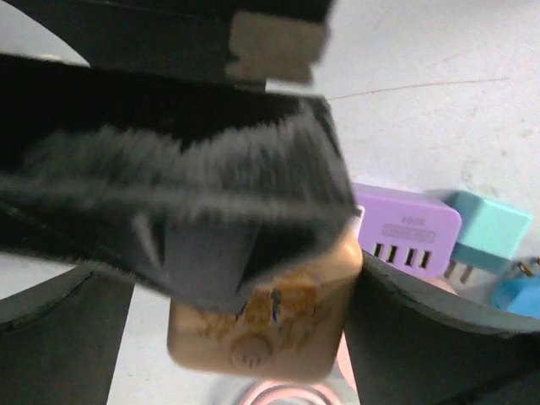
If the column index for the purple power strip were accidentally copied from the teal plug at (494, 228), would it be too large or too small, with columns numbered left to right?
too large

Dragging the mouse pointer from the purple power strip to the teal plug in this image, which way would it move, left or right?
right

